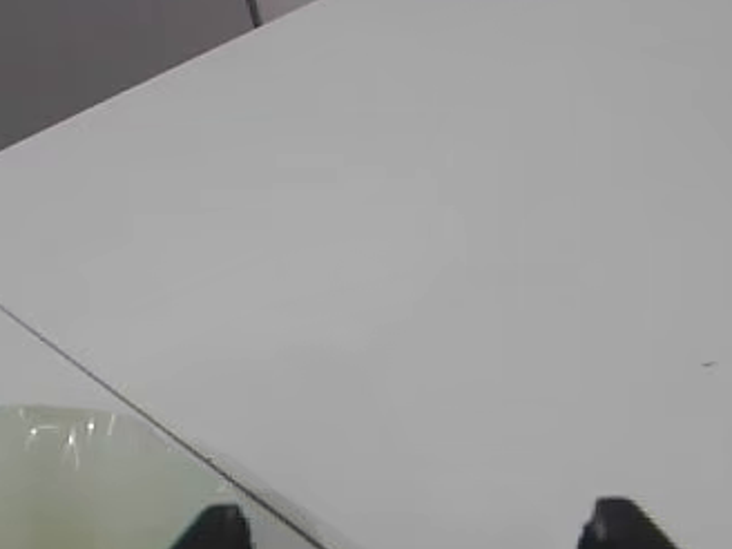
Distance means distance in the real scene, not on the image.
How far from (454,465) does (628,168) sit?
0.241 m

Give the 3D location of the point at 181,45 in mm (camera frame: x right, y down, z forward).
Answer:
(-230, -287, 1398)

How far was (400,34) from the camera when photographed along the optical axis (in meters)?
0.827

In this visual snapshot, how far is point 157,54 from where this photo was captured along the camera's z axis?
138.2 centimetres

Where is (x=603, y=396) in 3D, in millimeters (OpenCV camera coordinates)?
(99, 51, 451)

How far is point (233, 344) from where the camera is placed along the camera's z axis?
532 mm

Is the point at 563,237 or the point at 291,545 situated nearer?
the point at 291,545

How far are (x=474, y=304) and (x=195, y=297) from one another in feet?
0.494

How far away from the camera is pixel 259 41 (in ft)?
2.850

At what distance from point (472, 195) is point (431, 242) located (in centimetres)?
4.8

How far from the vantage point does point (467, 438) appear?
0.445 metres

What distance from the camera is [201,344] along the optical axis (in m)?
0.537

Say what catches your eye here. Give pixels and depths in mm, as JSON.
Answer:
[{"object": "holder", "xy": [103, 503], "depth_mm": 405}]

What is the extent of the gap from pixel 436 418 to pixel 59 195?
1.162ft

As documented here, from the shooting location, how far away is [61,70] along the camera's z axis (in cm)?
130.2

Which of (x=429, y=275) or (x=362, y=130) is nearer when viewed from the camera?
(x=429, y=275)

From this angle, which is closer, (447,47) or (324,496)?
(324,496)

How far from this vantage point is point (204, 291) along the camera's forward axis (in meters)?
0.578
